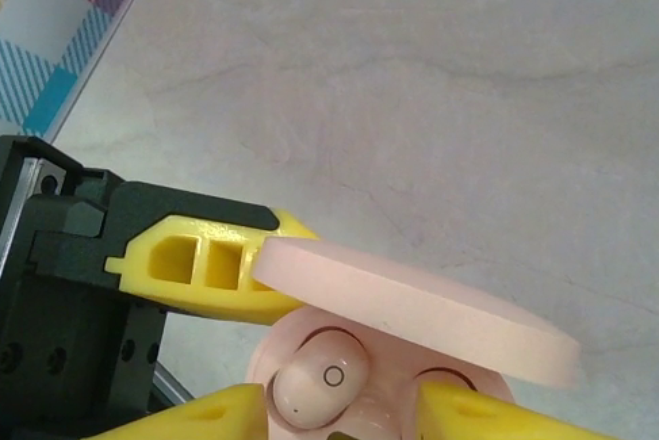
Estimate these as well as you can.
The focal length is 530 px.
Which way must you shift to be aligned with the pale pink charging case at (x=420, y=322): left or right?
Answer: Right.
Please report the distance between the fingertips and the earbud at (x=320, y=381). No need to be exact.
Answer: Approx. 15 millimetres.
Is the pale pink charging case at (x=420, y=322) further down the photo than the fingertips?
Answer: No.
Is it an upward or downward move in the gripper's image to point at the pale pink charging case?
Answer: Up.
